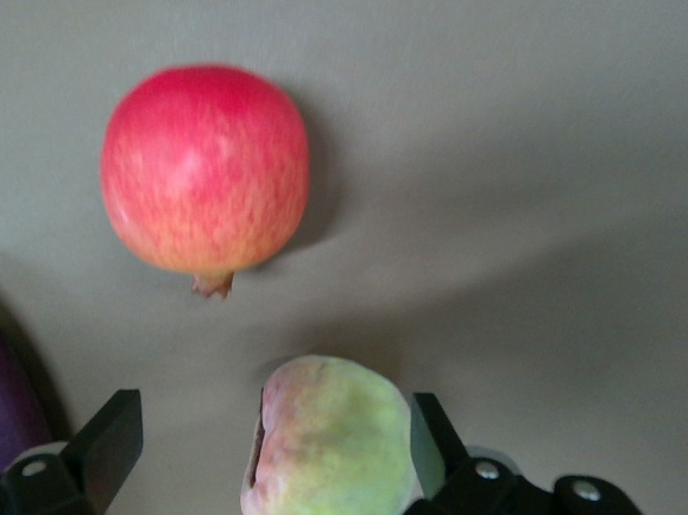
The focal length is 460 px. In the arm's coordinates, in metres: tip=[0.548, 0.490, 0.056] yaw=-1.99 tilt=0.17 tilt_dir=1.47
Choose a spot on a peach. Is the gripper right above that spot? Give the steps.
Peach: at (338, 443)
Where the gripper would land: (287, 387)
Gap right in the image ≈ 0.020 m
Gap up in the image ≈ -0.011 m
Image right, in the arm's axes = (cos(yaw), sin(yaw)) = (cos(-1.99), sin(-1.99)) = (-0.407, -0.913)
Image up, in the arm's axes = (-sin(yaw), cos(yaw)) = (0.913, -0.407)
Move = gap right × image right + gap up × image up = 0.020 × (-0.407, -0.913) + (-0.011) × (0.913, -0.407) = (-0.018, -0.014) m
Target = tip + move = (0.548, 0.490) + (-0.018, -0.014) = (0.530, 0.476) m
Distance to move = √((-0.018)² + (-0.014)²) = 0.023 m
Lined up (within 0.02 m)? 0.023 ≥ 0.02, so no
